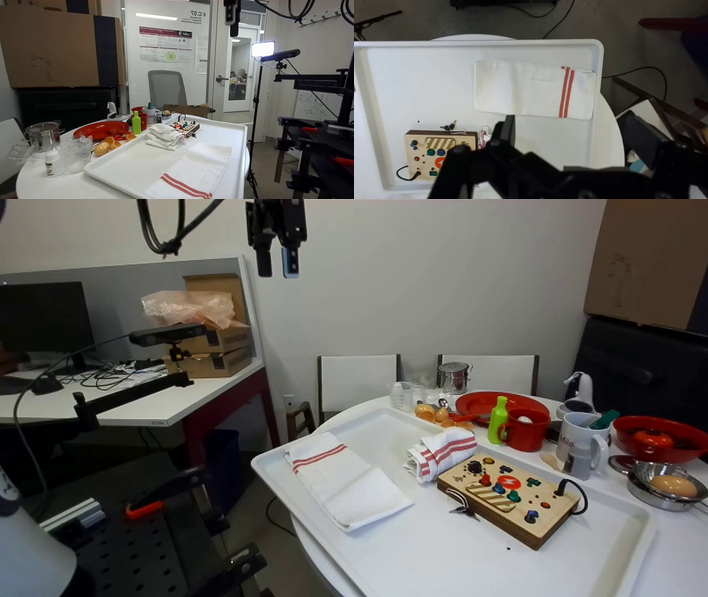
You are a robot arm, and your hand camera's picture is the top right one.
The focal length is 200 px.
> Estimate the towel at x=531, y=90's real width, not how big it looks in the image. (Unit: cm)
About 15 centimeters across.
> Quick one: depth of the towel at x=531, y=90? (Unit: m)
Its depth is about 0.57 meters.
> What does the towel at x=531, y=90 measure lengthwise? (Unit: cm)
I make the towel at x=531, y=90 about 33 centimeters.
